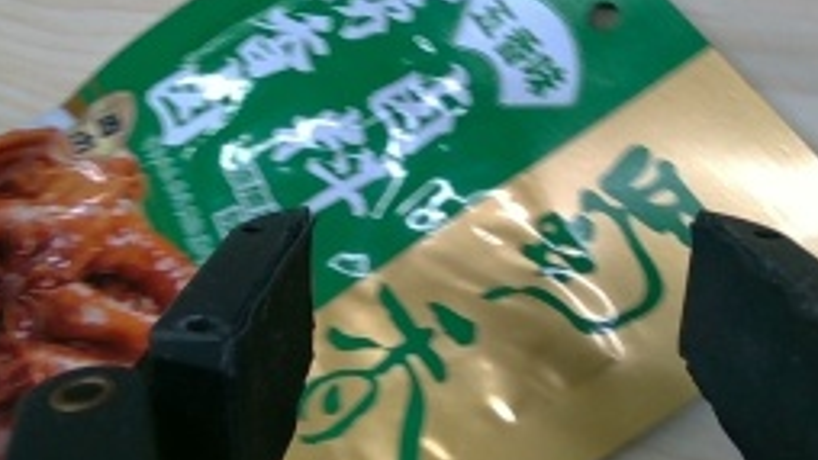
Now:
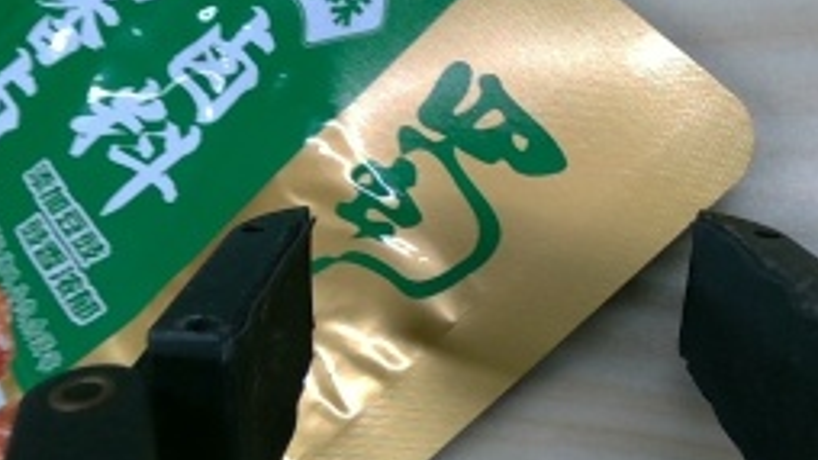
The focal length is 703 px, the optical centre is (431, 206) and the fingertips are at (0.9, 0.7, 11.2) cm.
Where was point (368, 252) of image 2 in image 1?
[547, 289]
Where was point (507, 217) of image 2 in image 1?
[671, 279]
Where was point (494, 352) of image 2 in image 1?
[647, 389]
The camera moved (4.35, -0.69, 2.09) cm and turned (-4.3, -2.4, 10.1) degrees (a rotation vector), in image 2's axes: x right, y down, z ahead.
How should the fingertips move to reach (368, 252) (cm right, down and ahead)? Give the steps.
Same point in image 1: (547, 289)
Lens distortion: small
Without the rotation = (547, 289) rotated by (4.3, 2.4, -10.1) degrees = (585, 212)
Parallax in x = 585 − 368 = 217 px
Pixels from centre = 585 − 431 = 154 px
Depth = (focal length × move right − pixels from centre × move ahead) / parallax = (703 × 4.35 − 154 × 2.09) / 217 = (3058.05 − 321.86) / 217 = 2736.19 / 217 = 12.6 cm
Right of the camera = (x − centre x) × depth / focal length = (368 − 431) × 12.6 / 703 = -1.1 cm
Down from the camera = (y − centre y) × depth / focal length = (252 − 206) × 12.6 / 703 = 0.8 cm
From the fingertips = (right, down, depth) − fingertips = (-1.1, 0.8, 12.6) − (0.9, 0.7, 11.2) = (-2.0, 0.1, 1.4) cm
Would the fingertips close on that exact spot? maybe
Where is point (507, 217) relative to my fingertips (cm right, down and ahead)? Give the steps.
Same point in image 1: (671, 279)
Lens distortion: small
Without the rotation = (671, 279) rotated by (4.3, 2.4, -10.1) degrees = (708, 181)
Parallax in x = 708 − 507 = 201 px
Pixels from centre = 708 − 431 = 277 px
Depth = (focal length × move right − pixels from centre × move ahead) / parallax = (703 × 4.35 − 277 × 2.09) / 201 = (3058.05 − 578.93) / 201 = 2479.12 / 201 = 12.3 cm
Right of the camera = (x − centre x) × depth / focal length = (507 − 431) × 12.3 / 703 = 1.3 cm
Down from the camera = (y − centre y) × depth / focal length = (217 − 206) × 12.3 / 703 = 0.2 cm
From the fingertips = (right, down, depth) − fingertips = (1.3, 0.2, 12.3) − (0.9, 0.7, 11.2) = (0.4, -0.5, 1.1) cm
Would the fingertips close on that exact spot? maybe
